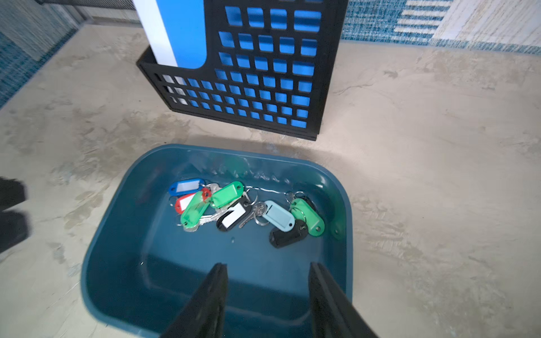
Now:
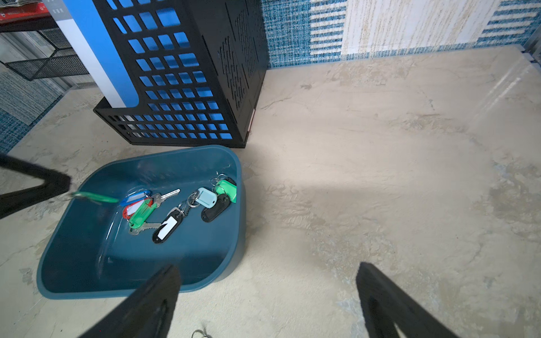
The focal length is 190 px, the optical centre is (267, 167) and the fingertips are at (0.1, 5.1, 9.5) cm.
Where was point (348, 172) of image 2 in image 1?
[449, 197]
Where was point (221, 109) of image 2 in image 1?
[312, 94]
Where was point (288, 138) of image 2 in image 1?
[370, 138]
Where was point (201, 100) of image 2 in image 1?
[292, 78]
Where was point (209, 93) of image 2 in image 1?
[309, 71]
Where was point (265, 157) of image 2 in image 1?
[342, 157]
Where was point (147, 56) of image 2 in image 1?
[245, 4]
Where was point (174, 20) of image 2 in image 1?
out of view
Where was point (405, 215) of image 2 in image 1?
[523, 264]
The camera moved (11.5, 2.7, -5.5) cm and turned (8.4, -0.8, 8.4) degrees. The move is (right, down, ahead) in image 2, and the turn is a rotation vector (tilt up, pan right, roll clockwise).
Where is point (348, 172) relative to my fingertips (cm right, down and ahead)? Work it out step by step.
In image 1: (449, 197)
Lens distortion: small
With the camera's turn undone = (449, 197) rotated by (-8.4, 0.8, -8.4) degrees = (463, 198)
Parallax in x = 463 - 348 = 115 px
Pixels from centre = 463 - 267 = 196 px
Depth = (focal length · move right - pixels from centre · move ahead) / parallax = (190 · 11.5 - 196 · (-5.5)) / 115 = (2185 - (-1078)) / 115 = 3263 / 115 = 28.4 cm
Right of the camera = (x - centre x) · depth / focal length = (348 - 267) · 28.4 / 190 = 12.1 cm
Down from the camera = (y - centre y) · depth / focal length = (172 - 167) · 28.4 / 190 = 0.7 cm
Offset = (right, down, depth) - fingertips = (12.1, 0.7, 28.4) - (0.1, 5.1, 9.5) = (12.0, -4.4, 18.9) cm
Between the fingers? no
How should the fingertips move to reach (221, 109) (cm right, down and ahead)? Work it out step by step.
In image 1: (312, 94)
Lens distortion: small
With the camera's turn undone = (312, 94) rotated by (-8.4, 0.8, -8.4) degrees = (304, 119)
Parallax in x = 304 - 221 = 83 px
Pixels from centre = 304 - 267 = 37 px
Depth = (focal length · move right - pixels from centre · move ahead) / parallax = (190 · 11.5 - 37 · (-5.5)) / 83 = (2185 - (-203.5)) / 83 = 2388.5 / 83 = 28.8 cm
Right of the camera ≈ -7.0 cm
Down from the camera ≈ -8.1 cm
Offset = (right, down, depth) - fingertips = (-7.0, -8.1, 28.8) - (0.1, 5.1, 9.5) = (-7.1, -13.2, 19.3) cm
Between the fingers? no
